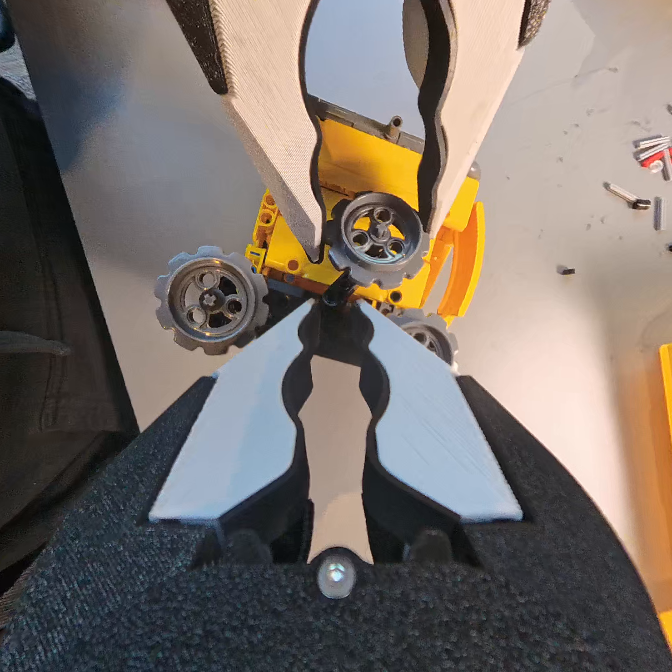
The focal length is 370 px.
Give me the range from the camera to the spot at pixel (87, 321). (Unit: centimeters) 25.3 cm
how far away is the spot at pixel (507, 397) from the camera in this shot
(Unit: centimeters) 27.8 cm
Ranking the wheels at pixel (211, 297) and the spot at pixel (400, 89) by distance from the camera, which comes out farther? The spot at pixel (400, 89)
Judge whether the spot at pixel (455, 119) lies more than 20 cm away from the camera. No
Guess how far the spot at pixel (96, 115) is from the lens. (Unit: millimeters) 252 mm
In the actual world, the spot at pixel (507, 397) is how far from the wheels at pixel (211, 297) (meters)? 0.235 m
